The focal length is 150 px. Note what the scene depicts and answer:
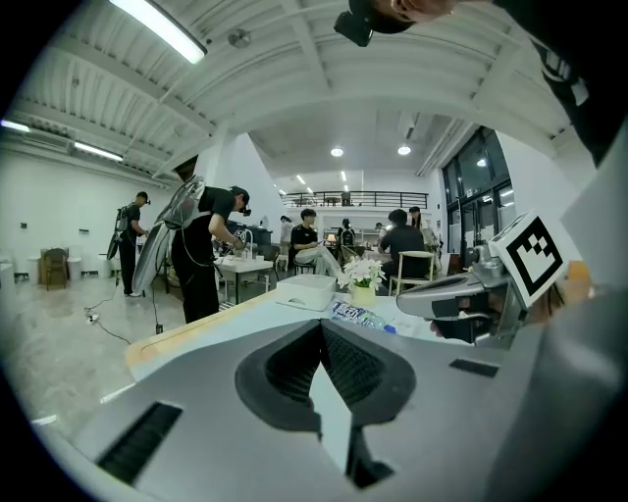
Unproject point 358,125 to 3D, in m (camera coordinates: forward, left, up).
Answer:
(4.429, -1.499, 4.506)

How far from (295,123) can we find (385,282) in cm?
615.8

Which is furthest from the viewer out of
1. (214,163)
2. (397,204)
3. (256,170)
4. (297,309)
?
(397,204)

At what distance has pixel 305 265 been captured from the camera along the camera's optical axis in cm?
210.4

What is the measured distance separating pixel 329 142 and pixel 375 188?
9.933ft

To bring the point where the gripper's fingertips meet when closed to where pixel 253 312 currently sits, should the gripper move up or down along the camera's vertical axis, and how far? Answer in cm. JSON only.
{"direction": "down", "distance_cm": 16.4}

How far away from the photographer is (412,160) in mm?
5509

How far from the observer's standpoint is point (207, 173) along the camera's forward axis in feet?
5.264

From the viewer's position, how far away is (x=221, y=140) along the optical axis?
158.1 cm

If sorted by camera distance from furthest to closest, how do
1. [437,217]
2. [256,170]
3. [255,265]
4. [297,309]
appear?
[437,217] > [256,170] > [255,265] > [297,309]

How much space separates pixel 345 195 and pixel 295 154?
10.607ft

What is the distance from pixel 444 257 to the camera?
431.6 cm

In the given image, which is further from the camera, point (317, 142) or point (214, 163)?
point (317, 142)

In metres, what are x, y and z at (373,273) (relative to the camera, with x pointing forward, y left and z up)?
(0.576, -0.226, -0.102)

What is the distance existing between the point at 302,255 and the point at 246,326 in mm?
1754

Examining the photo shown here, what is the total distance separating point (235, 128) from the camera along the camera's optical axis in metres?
1.638

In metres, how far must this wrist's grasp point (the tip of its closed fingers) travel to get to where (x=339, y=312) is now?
0.323

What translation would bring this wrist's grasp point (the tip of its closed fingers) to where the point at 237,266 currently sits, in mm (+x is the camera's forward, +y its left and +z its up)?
(964, 634, -89)

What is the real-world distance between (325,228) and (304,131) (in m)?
4.395

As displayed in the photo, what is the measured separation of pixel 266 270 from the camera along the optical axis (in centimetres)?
149.7

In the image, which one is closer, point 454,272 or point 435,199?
point 454,272

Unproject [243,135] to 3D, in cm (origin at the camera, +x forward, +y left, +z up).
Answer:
(281.0, 176.3, 268.7)

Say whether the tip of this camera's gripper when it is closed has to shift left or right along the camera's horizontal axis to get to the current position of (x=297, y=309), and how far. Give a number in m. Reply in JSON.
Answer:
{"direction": "left", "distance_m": 0.081}

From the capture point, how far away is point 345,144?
18.176 feet

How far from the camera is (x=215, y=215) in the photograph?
84.0cm

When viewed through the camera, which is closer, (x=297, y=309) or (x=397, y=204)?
(x=297, y=309)

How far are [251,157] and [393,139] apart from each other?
5293 mm
